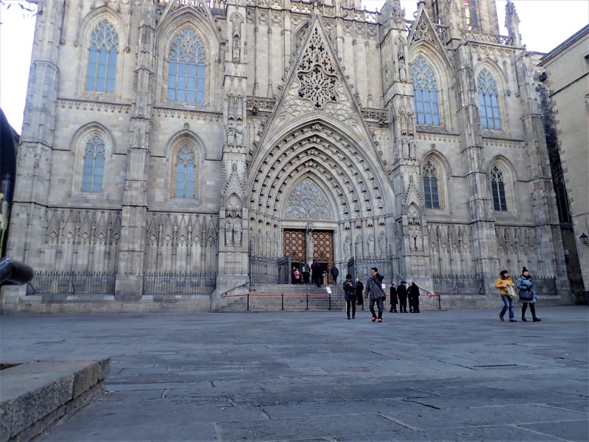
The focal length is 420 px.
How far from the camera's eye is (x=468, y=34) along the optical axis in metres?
29.9

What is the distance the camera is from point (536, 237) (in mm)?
26734

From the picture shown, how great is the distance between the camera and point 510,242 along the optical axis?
26.6 meters

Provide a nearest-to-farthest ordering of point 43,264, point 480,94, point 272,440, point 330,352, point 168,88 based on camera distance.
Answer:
point 272,440, point 330,352, point 43,264, point 168,88, point 480,94

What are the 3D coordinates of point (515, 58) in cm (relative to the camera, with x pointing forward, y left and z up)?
(2931, -1530, 1127)

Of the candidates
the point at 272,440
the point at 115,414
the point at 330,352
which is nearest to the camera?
the point at 272,440

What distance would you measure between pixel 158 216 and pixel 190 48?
1051 cm

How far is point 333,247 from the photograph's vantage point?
26328 millimetres

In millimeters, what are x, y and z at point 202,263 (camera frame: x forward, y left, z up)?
(22406, 4863, -2246)

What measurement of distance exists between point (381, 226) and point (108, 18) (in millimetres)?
19918

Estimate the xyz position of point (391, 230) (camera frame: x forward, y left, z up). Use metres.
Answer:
(24.78, -5.68, -0.58)

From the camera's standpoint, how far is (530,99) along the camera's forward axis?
28125mm

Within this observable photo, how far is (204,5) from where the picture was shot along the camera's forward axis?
998 inches

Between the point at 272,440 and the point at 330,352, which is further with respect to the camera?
the point at 330,352

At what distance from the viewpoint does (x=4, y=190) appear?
162 cm

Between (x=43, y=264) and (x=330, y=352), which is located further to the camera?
(x=43, y=264)

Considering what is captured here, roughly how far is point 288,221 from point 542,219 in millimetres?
15920

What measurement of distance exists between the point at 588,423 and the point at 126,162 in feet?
74.2

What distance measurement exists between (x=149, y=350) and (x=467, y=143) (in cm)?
2497

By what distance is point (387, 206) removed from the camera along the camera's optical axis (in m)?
25.0

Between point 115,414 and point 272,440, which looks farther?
point 115,414

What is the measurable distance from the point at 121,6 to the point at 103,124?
7524 millimetres

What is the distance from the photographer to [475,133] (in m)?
26.4
